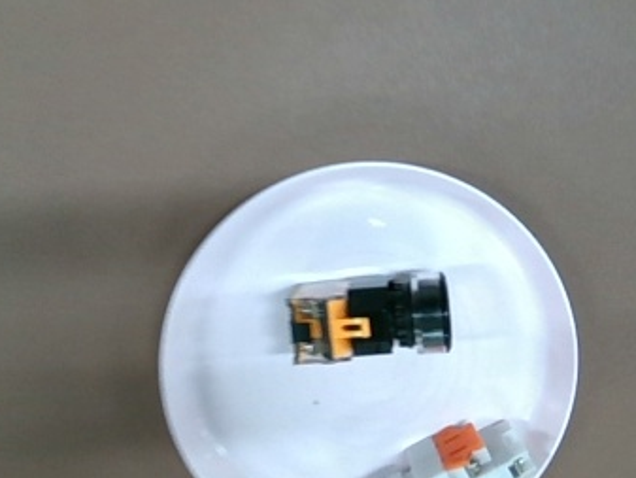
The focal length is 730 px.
[request] Distance of point <572, 443> from the lens?
A: 17 centimeters B: 35 centimeters
[reply] B
[request] What's the depth of point <19, 375> in this frame?
A: 54 centimeters B: 88 centimeters C: 34 centimeters D: 141 centimeters
[reply] C
[request] For this image, determine the depth of point <106, 159>.
A: 8 centimeters B: 20 centimeters C: 33 centimeters D: 12 centimeters
[reply] C
[request] What is the distance between the camera and point <291, 178>?
A: 31 centimeters B: 16 centimeters
[reply] A
[request] Find the real distance, not the image one, between point <291, 178> and point <370, 53>.
A: 12 centimeters B: 7 centimeters
[reply] B
[request] Camera-to-point <129, 174> range?
A: 61 centimeters B: 33 centimeters
[reply] B
